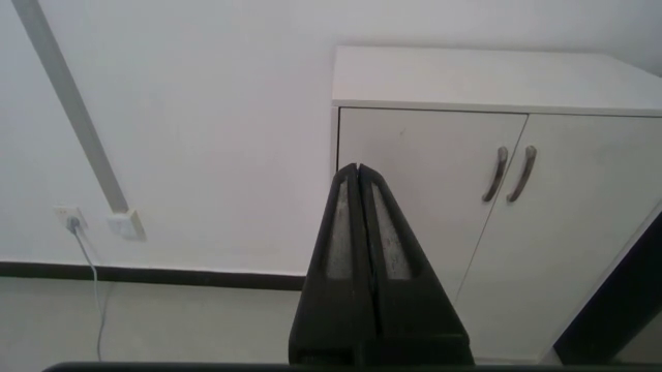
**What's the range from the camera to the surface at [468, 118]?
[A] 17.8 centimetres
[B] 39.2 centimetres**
[B]

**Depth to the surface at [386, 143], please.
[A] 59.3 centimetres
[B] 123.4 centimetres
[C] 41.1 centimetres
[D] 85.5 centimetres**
[C]

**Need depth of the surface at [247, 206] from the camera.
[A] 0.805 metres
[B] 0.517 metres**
[A]

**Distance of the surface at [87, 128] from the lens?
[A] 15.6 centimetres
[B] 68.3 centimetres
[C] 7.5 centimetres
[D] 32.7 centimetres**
[B]

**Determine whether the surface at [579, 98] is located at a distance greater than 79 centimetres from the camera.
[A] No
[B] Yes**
[A]

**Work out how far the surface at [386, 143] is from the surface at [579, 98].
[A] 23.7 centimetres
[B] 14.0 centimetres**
[A]

